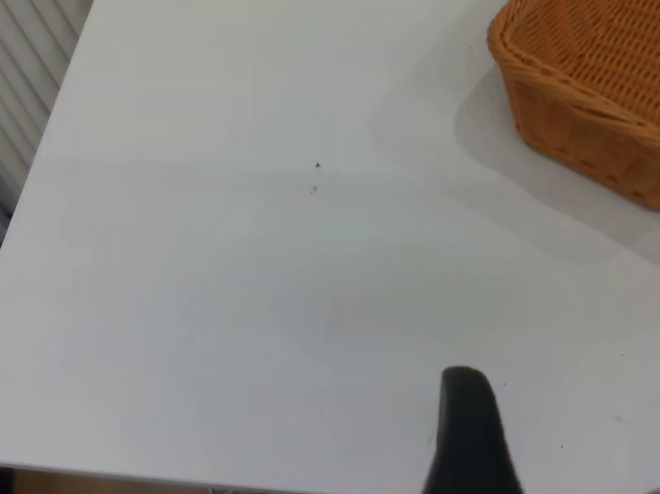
the surface at 217,464 z distance from camera (centimeters): 42
the surface at 31,398 z distance from camera (centimeters): 45
the surface at 68,125 z distance from camera (centimeters): 55
the surface at 575,88 z distance from camera (centimeters): 41
the surface at 624,314 z distance from camera (centimeters): 45
